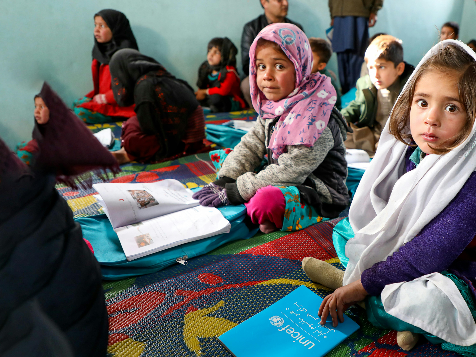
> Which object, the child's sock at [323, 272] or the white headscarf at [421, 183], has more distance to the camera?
The child's sock, I'd say.
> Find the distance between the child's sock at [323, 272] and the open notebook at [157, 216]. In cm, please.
I get 45.3 centimetres.
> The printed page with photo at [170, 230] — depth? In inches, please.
40.0 inches or so.
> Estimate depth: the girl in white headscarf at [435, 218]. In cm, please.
It's roughly 70.3 centimetres from the lens.
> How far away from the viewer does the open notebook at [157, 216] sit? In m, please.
1.074 metres from the camera.
